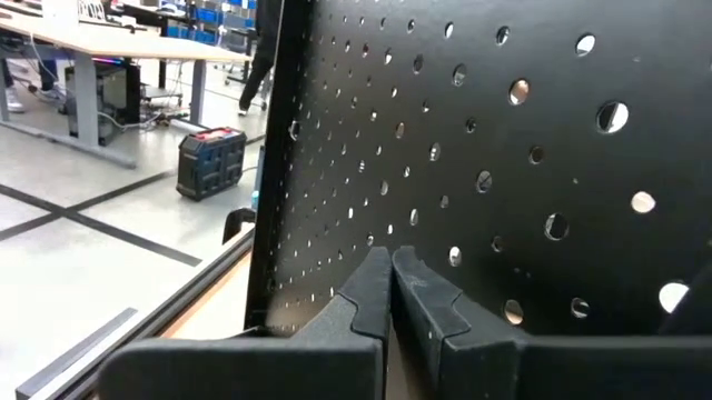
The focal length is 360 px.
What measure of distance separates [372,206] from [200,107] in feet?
12.389

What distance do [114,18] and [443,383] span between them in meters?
4.033

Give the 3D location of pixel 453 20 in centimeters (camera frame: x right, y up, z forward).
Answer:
(3.7, 7.2, 14.0)

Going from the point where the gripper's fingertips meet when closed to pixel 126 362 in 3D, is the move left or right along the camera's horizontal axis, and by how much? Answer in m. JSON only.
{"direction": "left", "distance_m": 0.033}

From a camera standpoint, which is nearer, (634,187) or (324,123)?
(634,187)

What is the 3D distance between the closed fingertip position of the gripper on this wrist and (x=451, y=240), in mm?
34

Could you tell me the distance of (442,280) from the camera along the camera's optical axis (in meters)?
0.082

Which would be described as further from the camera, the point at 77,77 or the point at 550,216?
the point at 77,77

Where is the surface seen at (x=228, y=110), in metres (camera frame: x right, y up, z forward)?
(-1.487, 1.065, 4.123)

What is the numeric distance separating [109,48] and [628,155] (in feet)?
8.978

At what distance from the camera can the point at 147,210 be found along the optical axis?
81.38 inches

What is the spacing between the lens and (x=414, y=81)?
0.160 metres

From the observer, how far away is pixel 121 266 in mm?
1608

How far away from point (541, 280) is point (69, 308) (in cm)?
172.7

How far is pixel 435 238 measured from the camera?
0.461ft

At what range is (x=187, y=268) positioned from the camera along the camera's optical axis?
1701 millimetres

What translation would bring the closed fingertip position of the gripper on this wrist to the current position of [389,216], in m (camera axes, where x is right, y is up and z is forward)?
(0.005, 0.013, 0.061)

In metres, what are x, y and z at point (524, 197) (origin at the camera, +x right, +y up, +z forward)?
(0.049, 0.002, 0.107)

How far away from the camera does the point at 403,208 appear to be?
0.161 m

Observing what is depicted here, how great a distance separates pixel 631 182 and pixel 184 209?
7.776 ft

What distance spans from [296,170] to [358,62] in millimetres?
111

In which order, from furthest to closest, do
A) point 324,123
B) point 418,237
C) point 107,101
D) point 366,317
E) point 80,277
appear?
point 107,101 > point 80,277 > point 324,123 > point 418,237 > point 366,317

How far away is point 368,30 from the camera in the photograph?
7.87 inches

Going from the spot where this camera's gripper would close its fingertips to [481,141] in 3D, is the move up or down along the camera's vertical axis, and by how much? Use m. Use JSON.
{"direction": "up", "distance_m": 0.040}

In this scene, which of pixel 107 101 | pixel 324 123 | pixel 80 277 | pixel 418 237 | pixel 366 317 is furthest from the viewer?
pixel 107 101

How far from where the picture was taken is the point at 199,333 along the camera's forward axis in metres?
0.409

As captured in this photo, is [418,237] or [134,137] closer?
[418,237]
